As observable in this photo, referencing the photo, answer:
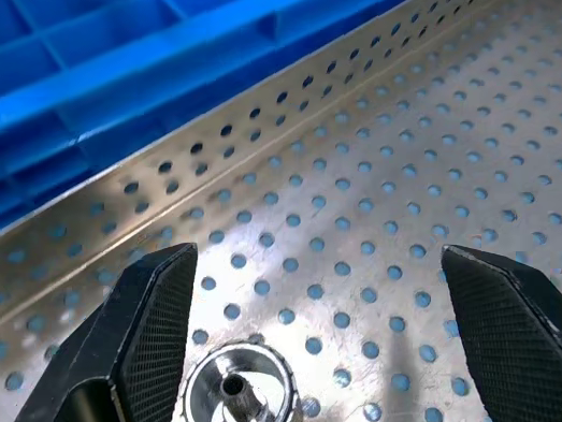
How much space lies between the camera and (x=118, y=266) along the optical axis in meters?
0.175

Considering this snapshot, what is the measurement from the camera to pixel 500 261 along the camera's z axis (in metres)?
0.086

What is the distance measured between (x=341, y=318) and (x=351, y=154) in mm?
83

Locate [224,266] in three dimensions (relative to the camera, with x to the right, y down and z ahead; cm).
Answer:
(-2.4, 2.3, 17.6)

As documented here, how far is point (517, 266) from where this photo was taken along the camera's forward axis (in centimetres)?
8.2

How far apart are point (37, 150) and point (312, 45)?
129mm

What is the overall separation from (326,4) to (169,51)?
0.075m

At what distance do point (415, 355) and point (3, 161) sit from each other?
16.5 cm

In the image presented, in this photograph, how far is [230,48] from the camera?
0.178 metres

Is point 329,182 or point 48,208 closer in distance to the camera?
point 48,208

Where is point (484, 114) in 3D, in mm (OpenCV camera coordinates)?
(109, -52, 232)

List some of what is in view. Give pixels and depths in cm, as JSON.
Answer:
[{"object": "roller", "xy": [236, 402], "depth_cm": 11.6}]

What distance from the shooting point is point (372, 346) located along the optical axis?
0.162 meters

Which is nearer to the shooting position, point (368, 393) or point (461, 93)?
point (368, 393)

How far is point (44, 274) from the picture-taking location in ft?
0.526

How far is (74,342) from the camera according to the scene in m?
0.063

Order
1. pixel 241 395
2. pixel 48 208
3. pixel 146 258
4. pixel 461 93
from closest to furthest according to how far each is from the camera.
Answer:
pixel 146 258
pixel 241 395
pixel 48 208
pixel 461 93

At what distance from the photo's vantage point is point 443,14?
9.67 inches
